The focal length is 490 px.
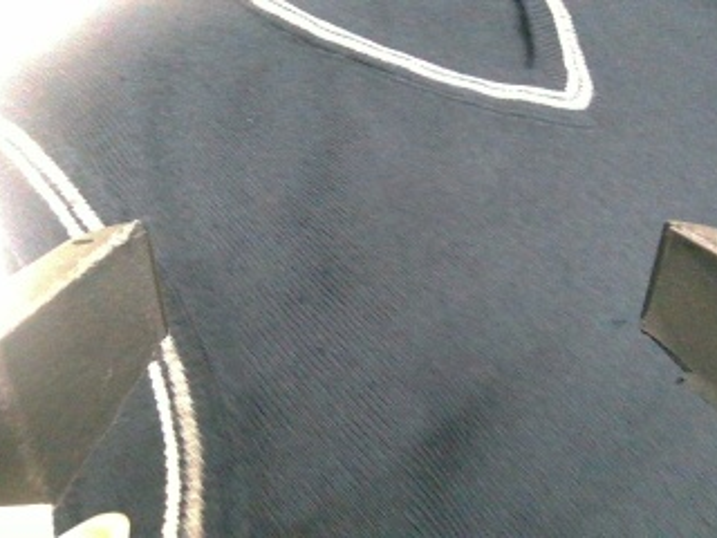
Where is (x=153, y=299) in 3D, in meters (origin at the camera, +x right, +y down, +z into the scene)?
(-0.036, 0.005, 0.086)

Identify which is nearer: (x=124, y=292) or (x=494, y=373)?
(x=124, y=292)

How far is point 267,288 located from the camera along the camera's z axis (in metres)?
0.140

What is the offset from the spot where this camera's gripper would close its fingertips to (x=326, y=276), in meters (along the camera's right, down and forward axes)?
(-0.019, 0.007, 0.037)

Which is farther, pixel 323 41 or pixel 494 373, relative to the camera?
pixel 323 41

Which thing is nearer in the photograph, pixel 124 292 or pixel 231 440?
pixel 124 292

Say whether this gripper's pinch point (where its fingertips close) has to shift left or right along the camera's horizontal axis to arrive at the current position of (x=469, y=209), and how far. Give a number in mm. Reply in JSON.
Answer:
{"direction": "right", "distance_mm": 29}

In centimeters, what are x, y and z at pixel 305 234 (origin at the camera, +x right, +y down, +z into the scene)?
(-1.6, -1.1, 15.1)

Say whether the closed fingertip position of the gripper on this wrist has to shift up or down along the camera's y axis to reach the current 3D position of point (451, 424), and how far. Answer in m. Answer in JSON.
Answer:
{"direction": "down", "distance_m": 0.045}

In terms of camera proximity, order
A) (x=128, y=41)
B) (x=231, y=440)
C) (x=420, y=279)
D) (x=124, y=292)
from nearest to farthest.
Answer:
(x=124, y=292) < (x=231, y=440) < (x=420, y=279) < (x=128, y=41)

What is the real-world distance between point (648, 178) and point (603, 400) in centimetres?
9.8

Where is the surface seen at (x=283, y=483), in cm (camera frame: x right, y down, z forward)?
(-1.7, 5.0, 11.3)

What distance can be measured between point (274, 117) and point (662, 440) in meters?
0.160

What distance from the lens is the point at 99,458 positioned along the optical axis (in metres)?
0.112

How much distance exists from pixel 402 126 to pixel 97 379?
14.2 centimetres

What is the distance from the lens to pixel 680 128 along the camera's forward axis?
0.202 m

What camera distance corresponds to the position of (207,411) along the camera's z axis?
12.0cm

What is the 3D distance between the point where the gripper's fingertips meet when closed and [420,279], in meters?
0.042

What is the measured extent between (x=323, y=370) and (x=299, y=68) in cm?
12.5

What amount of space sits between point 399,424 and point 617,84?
186mm

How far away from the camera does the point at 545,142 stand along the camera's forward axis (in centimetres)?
18.7

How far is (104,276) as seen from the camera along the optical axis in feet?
0.236

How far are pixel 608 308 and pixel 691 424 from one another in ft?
0.128

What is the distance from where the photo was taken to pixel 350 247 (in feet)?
0.494

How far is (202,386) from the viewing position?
12.3cm

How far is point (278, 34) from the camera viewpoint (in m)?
0.203

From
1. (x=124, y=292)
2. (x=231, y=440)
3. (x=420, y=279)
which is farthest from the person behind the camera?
(x=420, y=279)
